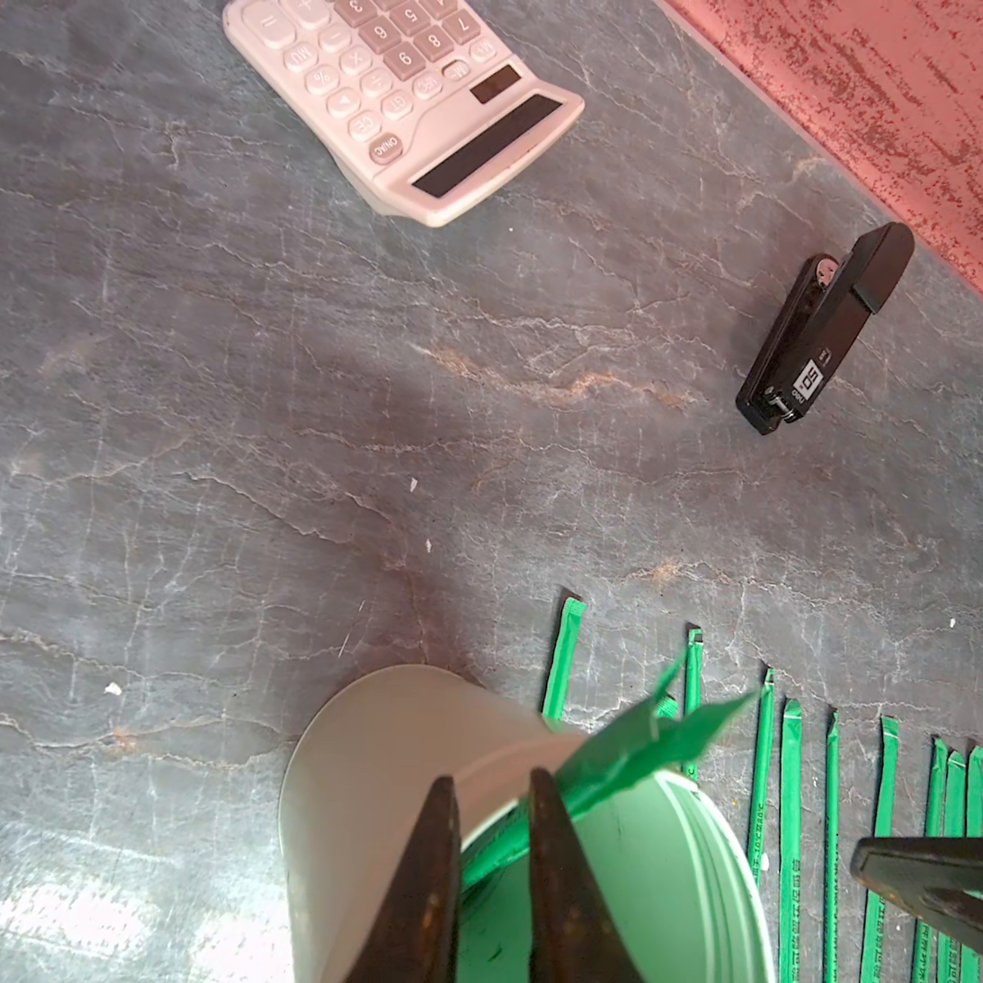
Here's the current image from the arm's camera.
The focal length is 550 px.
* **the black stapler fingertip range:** 37.9 cm
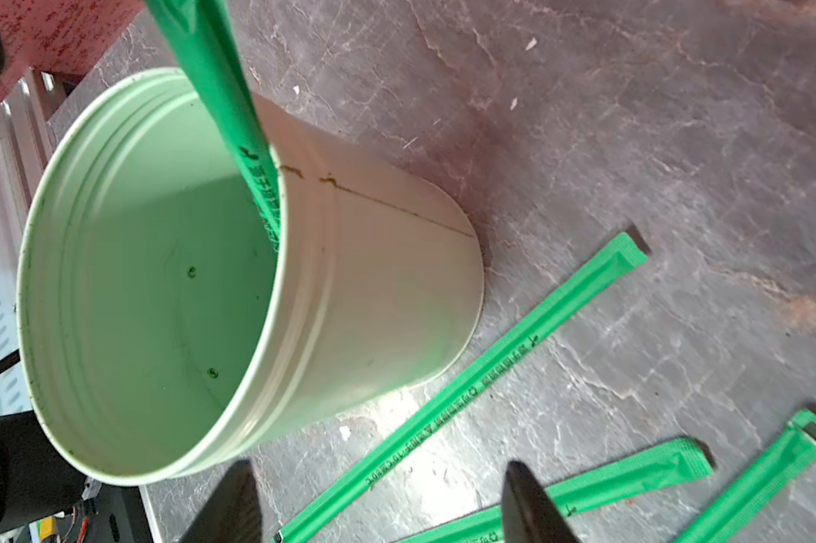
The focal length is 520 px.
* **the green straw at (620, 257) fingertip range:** 16.6 cm
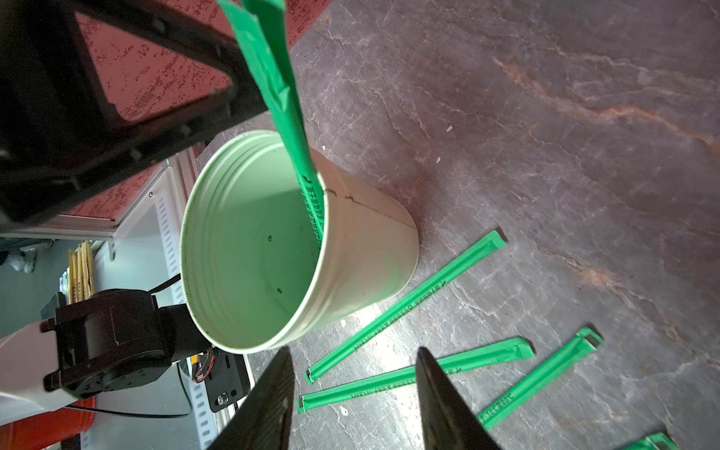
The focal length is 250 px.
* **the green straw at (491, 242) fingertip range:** 16.3 cm
